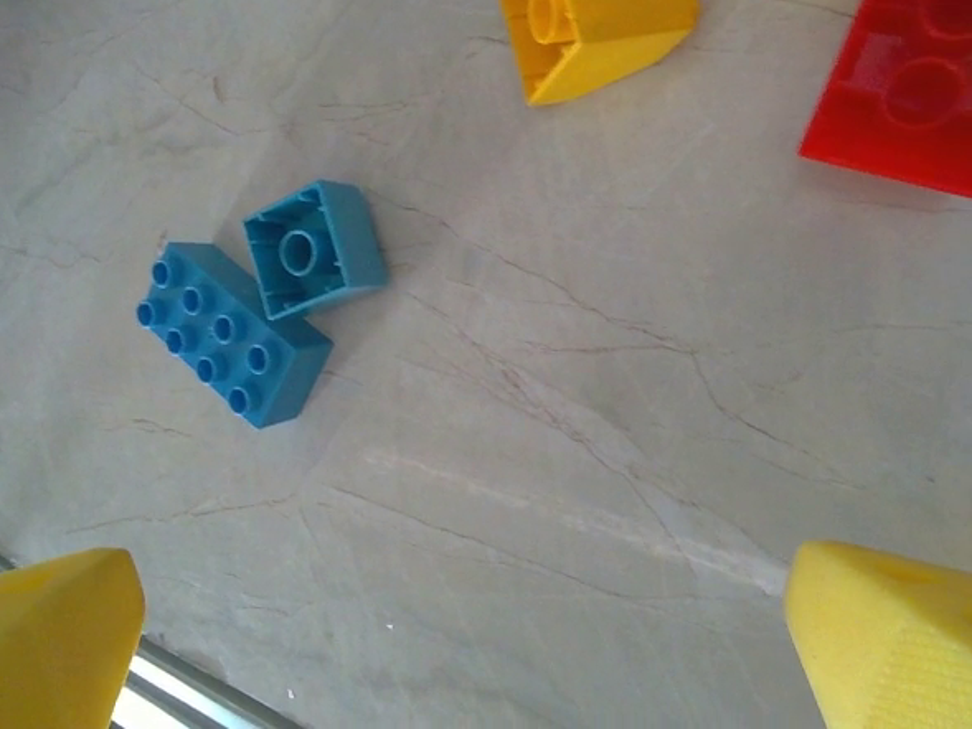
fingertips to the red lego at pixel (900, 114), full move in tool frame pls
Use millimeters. Right by 81 mm; up by 57 mm; forward by 57 mm
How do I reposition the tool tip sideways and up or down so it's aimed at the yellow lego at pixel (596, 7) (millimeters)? Right by 29 mm; up by 75 mm
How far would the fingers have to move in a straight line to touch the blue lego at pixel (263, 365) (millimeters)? 122 mm
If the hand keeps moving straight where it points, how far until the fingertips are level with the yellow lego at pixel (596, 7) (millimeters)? 84 mm
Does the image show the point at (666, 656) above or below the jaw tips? Below
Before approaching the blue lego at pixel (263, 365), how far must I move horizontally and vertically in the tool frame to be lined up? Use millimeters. Left by 59 mm; down by 23 mm
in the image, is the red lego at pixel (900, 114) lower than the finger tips No
